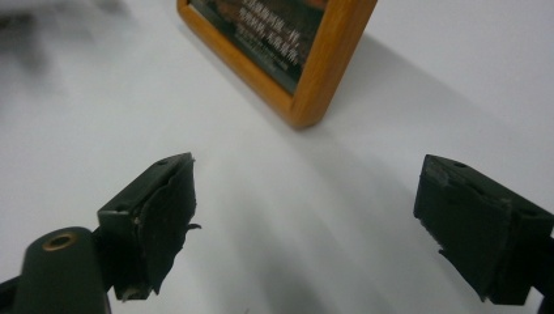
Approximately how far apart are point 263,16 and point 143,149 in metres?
0.112

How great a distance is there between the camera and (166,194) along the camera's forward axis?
0.249ft

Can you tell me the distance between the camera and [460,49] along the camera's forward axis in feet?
0.720

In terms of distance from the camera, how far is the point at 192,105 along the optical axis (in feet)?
0.652

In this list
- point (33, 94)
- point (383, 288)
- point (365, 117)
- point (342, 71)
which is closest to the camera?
point (383, 288)

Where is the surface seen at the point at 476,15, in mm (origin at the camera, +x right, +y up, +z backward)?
(173, 123, -244)

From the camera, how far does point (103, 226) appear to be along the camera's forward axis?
6.3cm

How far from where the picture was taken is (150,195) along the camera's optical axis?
0.070 m

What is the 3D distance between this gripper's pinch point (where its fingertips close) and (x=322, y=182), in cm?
5.0

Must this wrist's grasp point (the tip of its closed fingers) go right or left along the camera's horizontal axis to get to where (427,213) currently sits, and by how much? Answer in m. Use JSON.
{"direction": "right", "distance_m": 0.039}

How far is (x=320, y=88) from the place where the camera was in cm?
15.5

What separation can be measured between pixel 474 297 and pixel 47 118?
10.79 inches

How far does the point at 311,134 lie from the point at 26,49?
263 millimetres

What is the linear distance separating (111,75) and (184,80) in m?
0.061

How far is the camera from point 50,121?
0.197 metres

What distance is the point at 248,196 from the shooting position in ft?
0.513

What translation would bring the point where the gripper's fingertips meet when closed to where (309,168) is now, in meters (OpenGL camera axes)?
(0.010, 0.000, -0.053)

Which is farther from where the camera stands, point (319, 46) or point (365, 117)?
point (365, 117)

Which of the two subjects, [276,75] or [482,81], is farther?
[482,81]

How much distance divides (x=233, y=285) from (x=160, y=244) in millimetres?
70

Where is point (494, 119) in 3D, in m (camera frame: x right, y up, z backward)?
(0.138, 0.023, -0.178)

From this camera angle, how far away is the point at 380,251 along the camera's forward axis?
0.447 feet

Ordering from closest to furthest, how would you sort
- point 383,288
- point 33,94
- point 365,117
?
point 383,288
point 365,117
point 33,94

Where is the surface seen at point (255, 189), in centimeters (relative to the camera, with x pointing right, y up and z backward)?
(-1.2, -1.8, -15.9)

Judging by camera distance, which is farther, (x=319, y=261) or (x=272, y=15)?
(x=272, y=15)

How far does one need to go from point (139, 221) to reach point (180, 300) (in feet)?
0.273

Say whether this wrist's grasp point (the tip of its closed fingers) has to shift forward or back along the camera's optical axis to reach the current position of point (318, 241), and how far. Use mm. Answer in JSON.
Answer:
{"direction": "forward", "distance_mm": 28}
